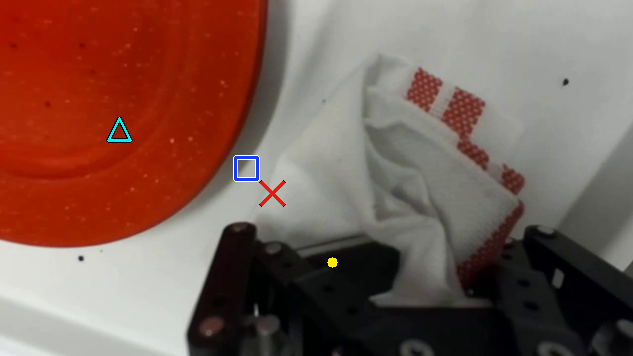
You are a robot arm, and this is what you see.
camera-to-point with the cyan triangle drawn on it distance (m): 0.183
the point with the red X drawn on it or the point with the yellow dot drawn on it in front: point with the yellow dot drawn on it
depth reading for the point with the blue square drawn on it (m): 0.189
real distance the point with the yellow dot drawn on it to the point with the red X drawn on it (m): 0.037
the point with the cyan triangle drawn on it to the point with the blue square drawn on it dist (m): 0.066
